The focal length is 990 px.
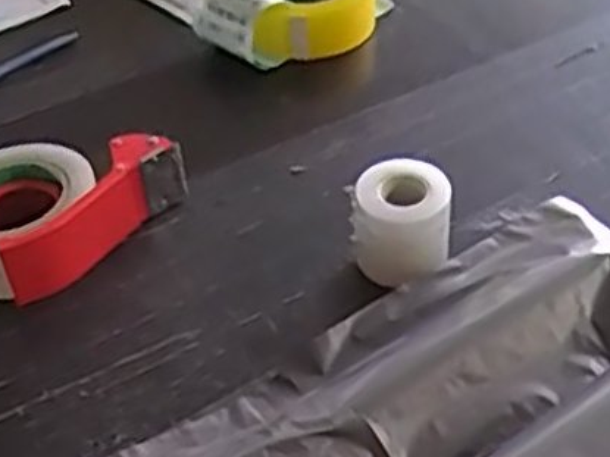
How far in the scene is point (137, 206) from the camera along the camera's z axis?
0.734m

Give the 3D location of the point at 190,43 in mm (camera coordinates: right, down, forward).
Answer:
(-106, -172, 915)

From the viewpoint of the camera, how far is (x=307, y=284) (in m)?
0.694

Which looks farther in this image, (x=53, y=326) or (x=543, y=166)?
(x=543, y=166)

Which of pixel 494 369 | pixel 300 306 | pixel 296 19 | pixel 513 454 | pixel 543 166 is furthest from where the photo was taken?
pixel 296 19

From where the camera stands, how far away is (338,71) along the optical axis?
3.001 ft

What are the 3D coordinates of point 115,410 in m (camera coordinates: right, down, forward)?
(-0.119, 0.115, 0.625)

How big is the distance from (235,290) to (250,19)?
0.938ft

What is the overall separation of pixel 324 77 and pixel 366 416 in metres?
0.433

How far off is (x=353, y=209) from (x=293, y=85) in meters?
0.247

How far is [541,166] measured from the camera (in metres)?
0.766

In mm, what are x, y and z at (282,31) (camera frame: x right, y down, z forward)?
(-20, -174, 873)

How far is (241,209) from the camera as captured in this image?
0.749m

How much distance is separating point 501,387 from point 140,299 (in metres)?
0.262

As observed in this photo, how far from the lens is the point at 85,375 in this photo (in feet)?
2.111

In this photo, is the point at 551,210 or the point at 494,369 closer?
the point at 494,369

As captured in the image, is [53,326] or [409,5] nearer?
[53,326]

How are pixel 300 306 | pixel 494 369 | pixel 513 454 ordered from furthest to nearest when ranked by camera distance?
1. pixel 300 306
2. pixel 494 369
3. pixel 513 454

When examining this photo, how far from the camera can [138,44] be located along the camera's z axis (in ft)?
3.065

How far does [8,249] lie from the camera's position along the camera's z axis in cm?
65.8

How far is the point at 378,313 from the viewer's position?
2.081ft

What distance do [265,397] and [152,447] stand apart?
0.074m

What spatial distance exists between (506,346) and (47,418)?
0.948 ft
